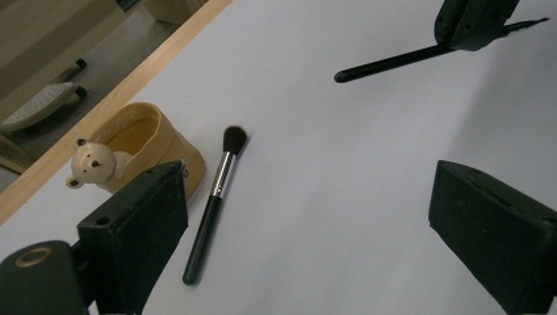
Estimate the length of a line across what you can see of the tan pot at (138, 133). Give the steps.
Physical size ≈ 6.7 cm
Opposite edges: (113, 192), (176, 131)
Size in the image = √((176 − 113)² + (192 − 131)²) = 88 px
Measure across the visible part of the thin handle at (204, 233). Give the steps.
Physical size ≈ 7.2 cm
Opposite edges: (188, 285), (216, 197)
Size in the image = √((216 − 188)² + (285 − 197)²) = 92 px
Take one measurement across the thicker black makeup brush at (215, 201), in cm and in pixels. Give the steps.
Physical size ≈ 14.4 cm
Opposite edges: (192, 283), (238, 126)
Size in the image = √((238 − 192)² + (283 − 126)²) = 164 px
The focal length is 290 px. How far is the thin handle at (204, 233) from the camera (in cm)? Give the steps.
Distance = focal length × physical size / size in the image = 290 × 7.2 / 92 = 22.7 cm
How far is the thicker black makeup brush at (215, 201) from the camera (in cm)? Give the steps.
Distance = focal length × physical size / size in the image = 290 × 14.4 / 164 = 25.5 cm
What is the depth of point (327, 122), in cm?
27.4
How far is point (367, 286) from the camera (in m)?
0.190
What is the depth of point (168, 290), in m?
0.228
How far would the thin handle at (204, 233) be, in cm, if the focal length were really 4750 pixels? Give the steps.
Distance = focal length × physical size / size in the image = 4750 × 7.2 / 92 = 371.7 cm
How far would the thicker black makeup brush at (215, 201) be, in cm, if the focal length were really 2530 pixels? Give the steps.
Distance = focal length × physical size / size in the image = 2530 × 14.4 / 164 = 222.1 cm
